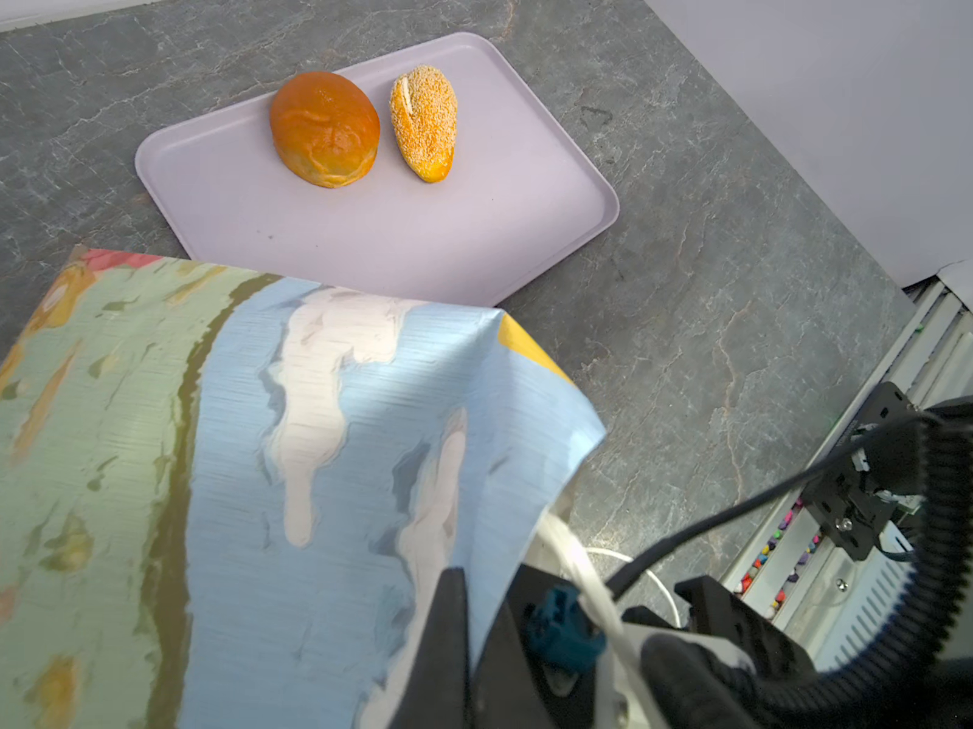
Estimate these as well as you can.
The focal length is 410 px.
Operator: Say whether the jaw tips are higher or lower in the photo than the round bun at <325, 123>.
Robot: In the photo, the jaw tips appear lower than the round bun at <325, 123>.
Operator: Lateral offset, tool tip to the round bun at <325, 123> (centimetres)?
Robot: Something like 10.6 cm left.
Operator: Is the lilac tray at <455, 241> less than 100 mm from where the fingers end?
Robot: no
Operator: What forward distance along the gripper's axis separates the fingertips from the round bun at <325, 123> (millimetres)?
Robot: About 323 mm along the axis.
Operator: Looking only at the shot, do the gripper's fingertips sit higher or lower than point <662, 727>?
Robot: The gripper's fingertips are higher in the shot.
